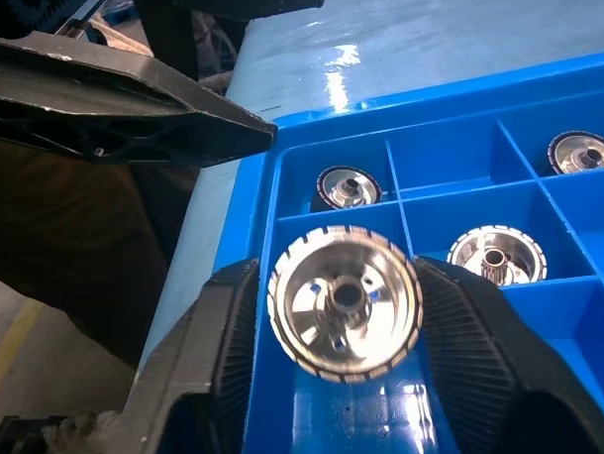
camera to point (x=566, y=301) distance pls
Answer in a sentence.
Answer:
Seen from the camera, point (x=566, y=301) lies at a depth of 141mm.
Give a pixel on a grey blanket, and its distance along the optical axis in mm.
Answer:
I don't see a grey blanket.
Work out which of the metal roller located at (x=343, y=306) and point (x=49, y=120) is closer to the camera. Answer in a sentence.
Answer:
When the metal roller located at (x=343, y=306) and point (x=49, y=120) are compared by distance to the camera, the closer is point (x=49, y=120).
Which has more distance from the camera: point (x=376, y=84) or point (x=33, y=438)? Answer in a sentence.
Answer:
Given point (x=33, y=438) and point (x=376, y=84), the farther one from the lens is point (x=33, y=438).
